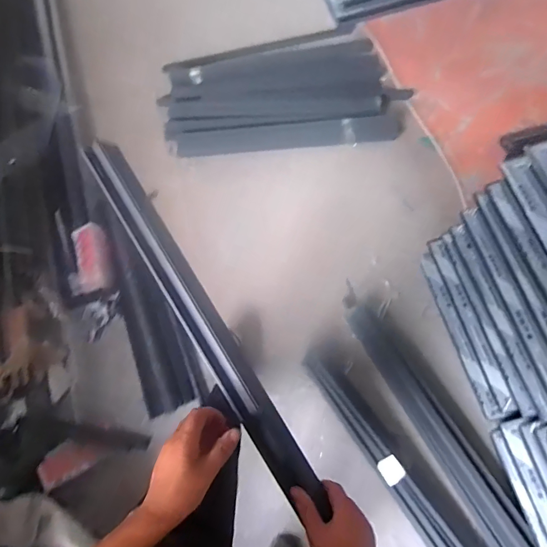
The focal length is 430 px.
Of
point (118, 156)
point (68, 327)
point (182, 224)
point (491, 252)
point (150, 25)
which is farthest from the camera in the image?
point (150, 25)

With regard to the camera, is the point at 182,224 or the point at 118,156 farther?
the point at 182,224

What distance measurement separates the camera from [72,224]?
60.17 inches

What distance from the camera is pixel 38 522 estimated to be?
1064 mm

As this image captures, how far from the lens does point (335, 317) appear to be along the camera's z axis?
1.426 meters

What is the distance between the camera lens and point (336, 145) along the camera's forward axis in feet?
5.325

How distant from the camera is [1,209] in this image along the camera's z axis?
4.973ft

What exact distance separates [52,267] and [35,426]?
0.521 meters

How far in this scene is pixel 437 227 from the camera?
1.448 metres

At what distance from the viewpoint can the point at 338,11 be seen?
69.36 inches

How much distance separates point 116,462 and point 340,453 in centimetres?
70.9

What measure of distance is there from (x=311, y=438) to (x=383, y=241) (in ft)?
2.263

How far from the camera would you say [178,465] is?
0.477 metres

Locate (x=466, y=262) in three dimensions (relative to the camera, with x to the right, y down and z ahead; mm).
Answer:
(546, -31, 1207)

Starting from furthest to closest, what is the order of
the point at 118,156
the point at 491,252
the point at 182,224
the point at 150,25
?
the point at 150,25, the point at 182,224, the point at 491,252, the point at 118,156

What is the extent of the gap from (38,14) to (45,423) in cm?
165.7

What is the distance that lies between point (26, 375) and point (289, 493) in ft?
3.901

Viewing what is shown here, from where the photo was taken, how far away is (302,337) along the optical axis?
4.820 ft

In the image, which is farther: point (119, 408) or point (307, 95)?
point (307, 95)

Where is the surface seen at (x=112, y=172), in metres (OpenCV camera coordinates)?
(-0.220, -0.138, 0.583)

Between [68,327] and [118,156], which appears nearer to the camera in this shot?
[118,156]

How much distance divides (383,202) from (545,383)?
0.758 m

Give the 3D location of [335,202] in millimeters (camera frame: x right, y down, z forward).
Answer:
(227, -260, 1565)
